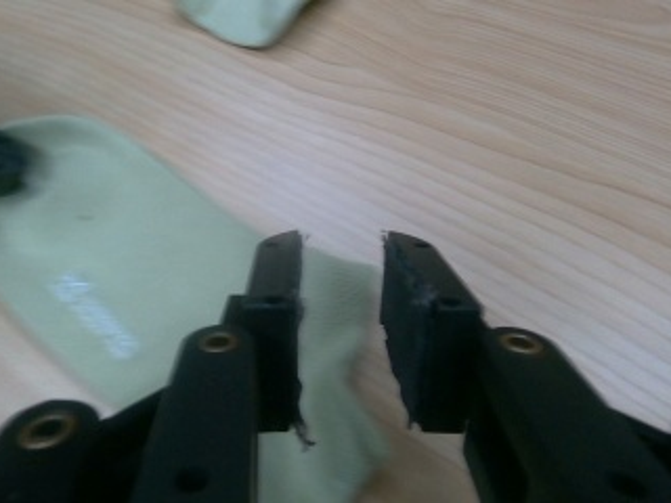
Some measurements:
the spot at (x=296, y=122) depth from viewpoint: 19.1 cm
depth order the spot at (x=42, y=139) vs the spot at (x=462, y=319) - farther: The spot at (x=42, y=139)
the spot at (x=424, y=271) camera depth: 8.2 cm
